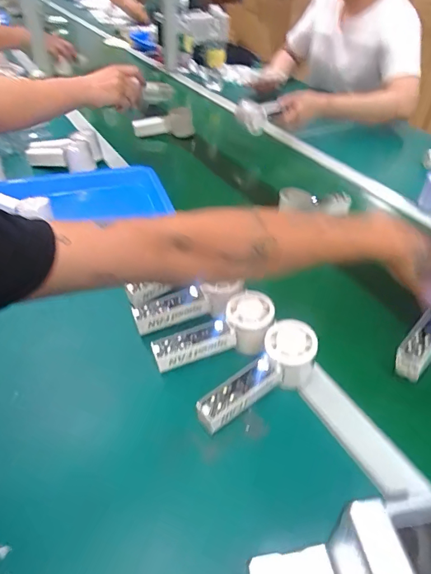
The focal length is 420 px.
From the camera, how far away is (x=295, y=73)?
164.1cm

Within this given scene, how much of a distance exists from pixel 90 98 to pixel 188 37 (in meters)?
0.99

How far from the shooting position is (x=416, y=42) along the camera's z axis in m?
1.27

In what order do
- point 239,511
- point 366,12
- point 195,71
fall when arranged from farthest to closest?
1. point 195,71
2. point 366,12
3. point 239,511

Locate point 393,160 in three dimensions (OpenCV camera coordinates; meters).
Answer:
(0.470, -0.332, 1.110)

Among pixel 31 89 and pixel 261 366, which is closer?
pixel 261 366

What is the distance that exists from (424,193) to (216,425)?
2.110 feet

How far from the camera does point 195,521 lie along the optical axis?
51.9cm

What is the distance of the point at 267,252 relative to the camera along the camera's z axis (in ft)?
1.36

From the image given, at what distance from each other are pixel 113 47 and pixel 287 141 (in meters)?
1.48

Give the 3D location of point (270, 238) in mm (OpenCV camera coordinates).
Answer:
(54, -48, 416)

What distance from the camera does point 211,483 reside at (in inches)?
21.44

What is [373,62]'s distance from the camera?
50.48 inches

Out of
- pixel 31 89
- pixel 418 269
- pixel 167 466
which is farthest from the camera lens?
pixel 31 89

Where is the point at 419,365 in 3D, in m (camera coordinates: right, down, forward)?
(0.227, 0.088, 0.470)

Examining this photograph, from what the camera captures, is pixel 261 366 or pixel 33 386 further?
pixel 33 386

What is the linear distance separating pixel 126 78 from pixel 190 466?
74.0 cm

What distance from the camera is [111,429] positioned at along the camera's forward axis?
0.58 metres

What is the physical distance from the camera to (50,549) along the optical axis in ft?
1.62

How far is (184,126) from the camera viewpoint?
1.11m

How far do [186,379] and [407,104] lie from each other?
890 millimetres

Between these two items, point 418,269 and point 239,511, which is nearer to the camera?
point 418,269

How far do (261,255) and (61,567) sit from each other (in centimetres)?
42.1
